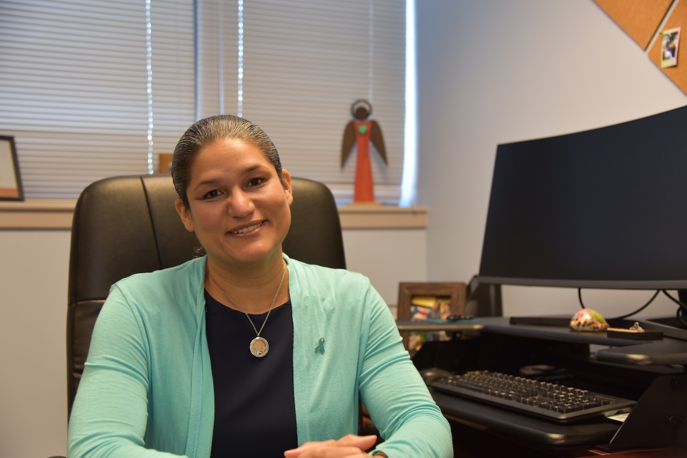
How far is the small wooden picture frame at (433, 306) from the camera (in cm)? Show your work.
Edge pixels: (412, 281), (412, 356)
Actual size ~ 25.5 cm
Size in pixels = 356 - 281 = 75 px
Focal length ~ 590 px
Distance = focal length * actual size / size in pixels = 590 * 25.5 / 75 = 200.6 cm
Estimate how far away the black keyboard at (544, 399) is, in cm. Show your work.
Edge pixels: (428, 383), (635, 403)
Actual size ~ 37.8 cm
Size in pixels = sqrt((635 - 428)**2 + (403 - 383)**2) = 208 px
Distance = focal length * actual size / size in pixels = 590 * 37.8 / 208 = 107.2 cm
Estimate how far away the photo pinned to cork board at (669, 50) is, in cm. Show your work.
Edge pixels: (671, 28), (668, 67)
Actual size ~ 9.7 cm
Size in pixels = sqrt((671 - 668)**2 + (67 - 28)**2) = 39 px
Distance = focal length * actual size / size in pixels = 590 * 9.7 / 39 = 146.7 cm
